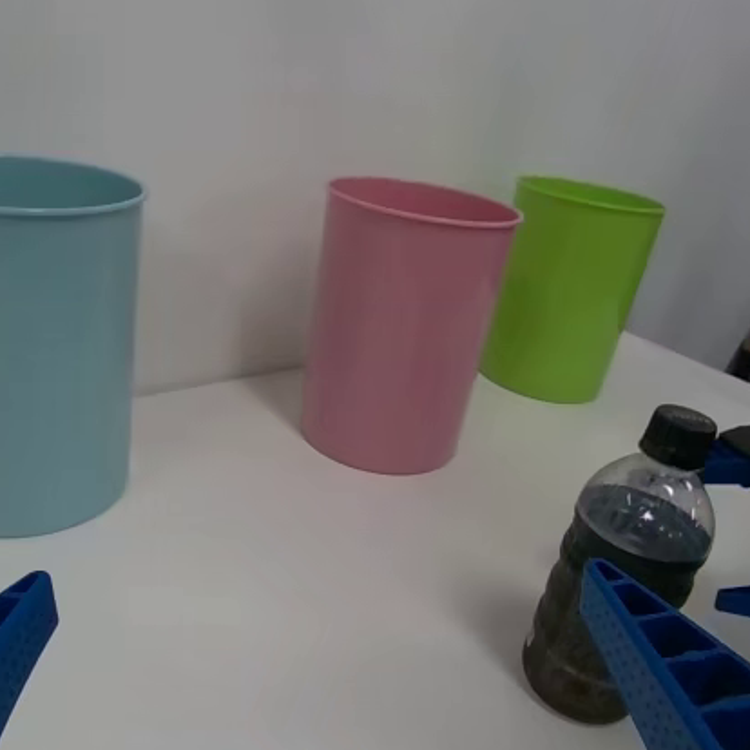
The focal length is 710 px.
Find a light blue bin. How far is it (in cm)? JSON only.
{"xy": [11, 336], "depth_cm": 38.2}
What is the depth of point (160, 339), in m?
0.62
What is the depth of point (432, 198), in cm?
62.4
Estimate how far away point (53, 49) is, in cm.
47.3
